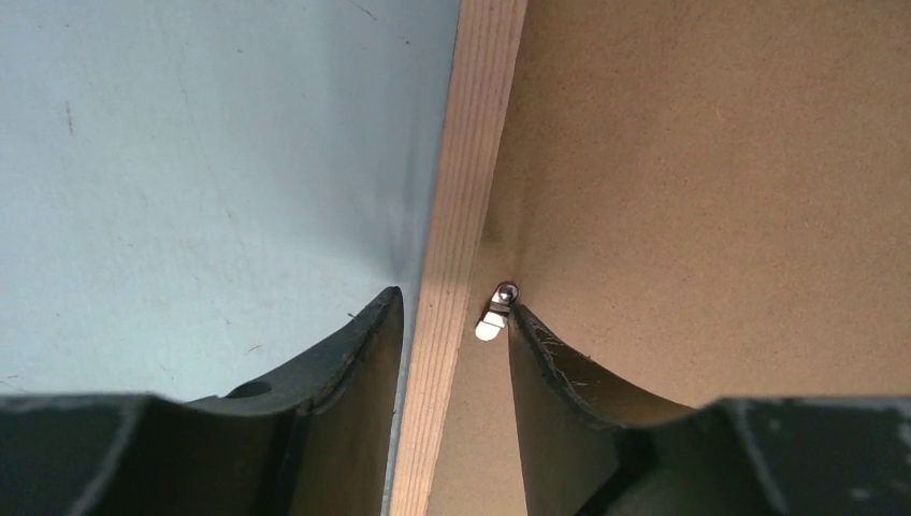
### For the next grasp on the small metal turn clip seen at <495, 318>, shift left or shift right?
right

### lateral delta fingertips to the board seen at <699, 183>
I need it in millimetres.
right: 73 millimetres

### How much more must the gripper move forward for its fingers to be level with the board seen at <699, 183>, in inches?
approx. 0.9 inches

